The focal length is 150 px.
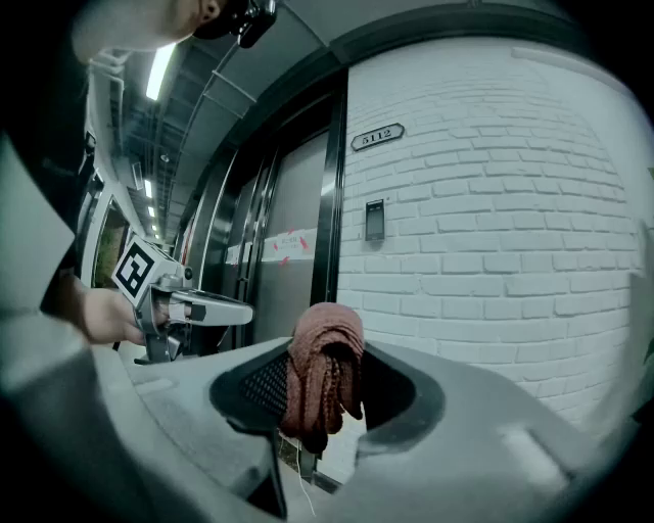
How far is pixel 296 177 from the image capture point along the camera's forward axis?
121.3 centimetres

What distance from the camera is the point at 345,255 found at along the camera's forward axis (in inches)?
23.40

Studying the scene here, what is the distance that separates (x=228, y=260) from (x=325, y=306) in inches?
79.77

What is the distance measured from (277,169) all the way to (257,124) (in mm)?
1298

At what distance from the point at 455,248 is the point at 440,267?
72 mm

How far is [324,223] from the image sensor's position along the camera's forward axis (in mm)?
631

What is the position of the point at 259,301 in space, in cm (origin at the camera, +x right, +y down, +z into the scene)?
(-56.5, 33.7, 116.7)

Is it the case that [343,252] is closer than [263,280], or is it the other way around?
[343,252]

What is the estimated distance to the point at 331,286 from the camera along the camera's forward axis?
1.894 ft

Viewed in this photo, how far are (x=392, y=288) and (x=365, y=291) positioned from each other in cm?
9.6

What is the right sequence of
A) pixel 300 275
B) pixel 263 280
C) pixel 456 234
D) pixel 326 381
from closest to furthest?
pixel 326 381 → pixel 456 234 → pixel 300 275 → pixel 263 280

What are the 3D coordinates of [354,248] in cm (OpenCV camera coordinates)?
(9.6, -4.4, 58.0)

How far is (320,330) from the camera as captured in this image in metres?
0.080

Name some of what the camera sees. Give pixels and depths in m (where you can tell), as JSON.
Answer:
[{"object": "room-number plate", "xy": [376, 135], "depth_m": 0.606}, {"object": "folded reddish-brown cloth", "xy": [323, 374]}]

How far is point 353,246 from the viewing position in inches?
23.03

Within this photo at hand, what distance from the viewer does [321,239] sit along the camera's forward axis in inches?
24.59

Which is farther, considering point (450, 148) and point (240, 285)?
point (240, 285)

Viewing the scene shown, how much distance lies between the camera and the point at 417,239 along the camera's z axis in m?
0.457
